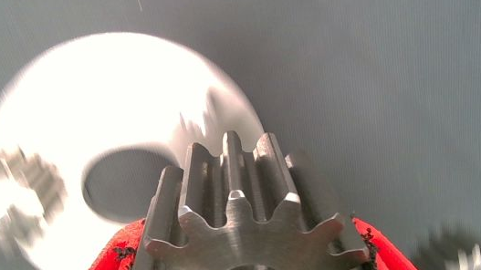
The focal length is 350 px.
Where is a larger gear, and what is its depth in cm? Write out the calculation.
Position in the image: (250, 254)
Edge pixels: (141, 244), (364, 244)
Size in the image = 364 - 141 = 223 px
Physical size: about 4.5 cm
Distance from the camera = focal length * physical size / size in the image = 350 * 4.5 / 223 = 7.1 cm
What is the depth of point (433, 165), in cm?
18.7
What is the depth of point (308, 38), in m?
0.160
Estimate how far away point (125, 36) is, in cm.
15.2
